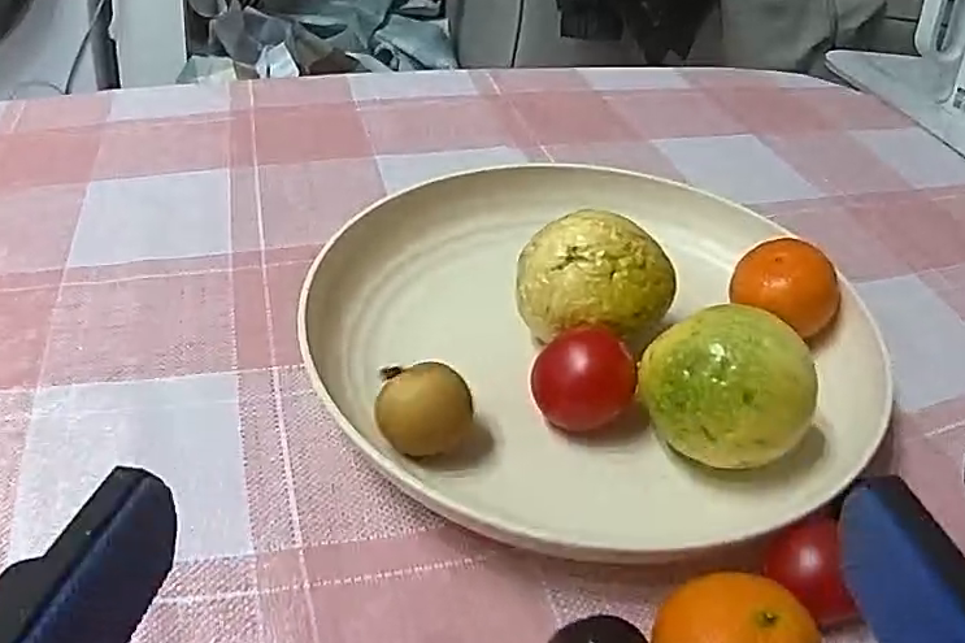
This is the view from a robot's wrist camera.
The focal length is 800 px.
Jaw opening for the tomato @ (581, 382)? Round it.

around 3 centimetres

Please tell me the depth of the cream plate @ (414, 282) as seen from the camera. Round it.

around 30 centimetres

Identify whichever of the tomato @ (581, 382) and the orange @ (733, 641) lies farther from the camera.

the tomato

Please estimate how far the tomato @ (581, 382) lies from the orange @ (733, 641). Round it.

around 10 centimetres

